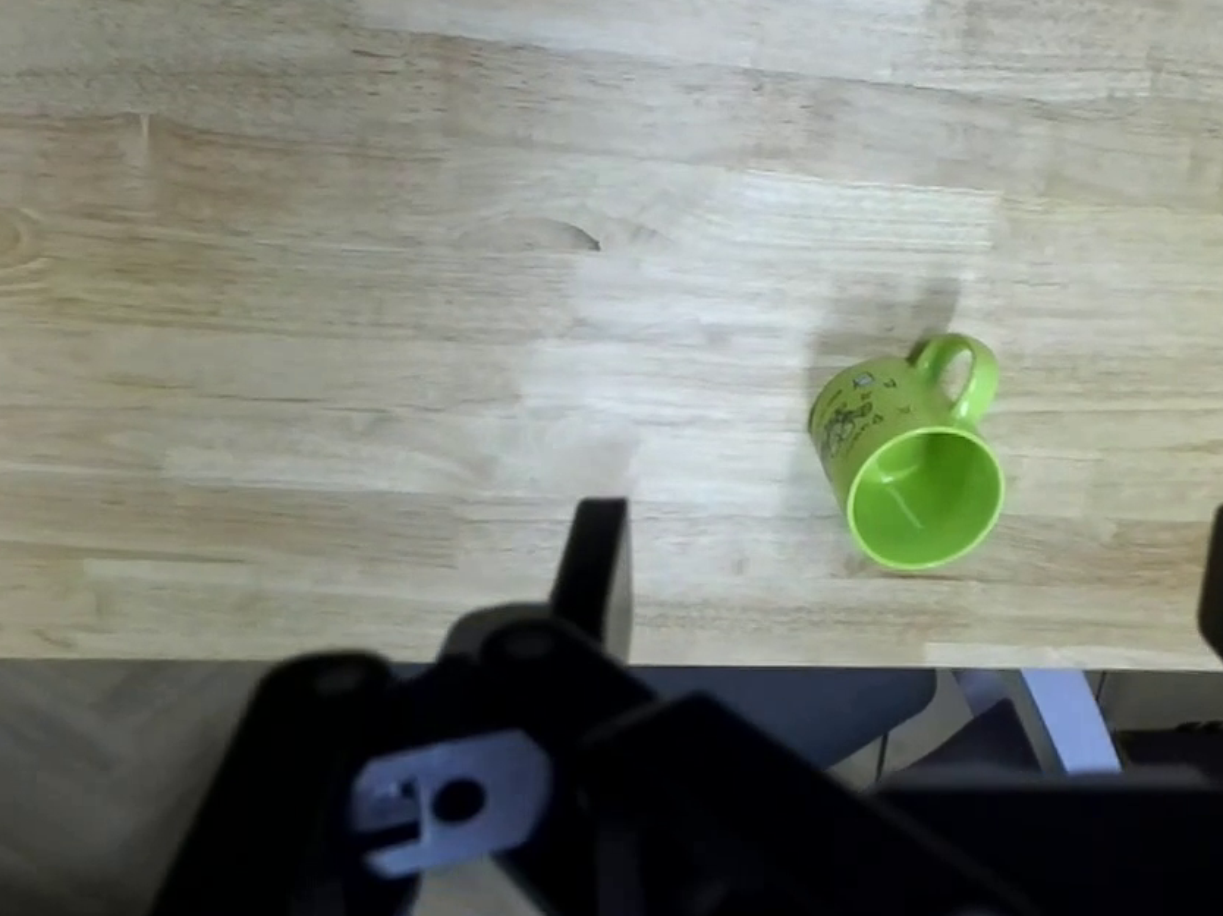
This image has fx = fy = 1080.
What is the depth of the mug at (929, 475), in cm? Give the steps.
Physical span ≈ 11.8 cm
Edges: (888, 357), (958, 556)
Apparent span = sqrt((958 - 888)^2 + (556 - 357)^2) = 211 px
Distance from the camera = focal length * physical span / apparent span = 1080 * 11.8 / 211 = 60.4 cm
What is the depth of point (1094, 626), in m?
0.74
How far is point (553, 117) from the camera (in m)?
0.55
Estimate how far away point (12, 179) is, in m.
0.53
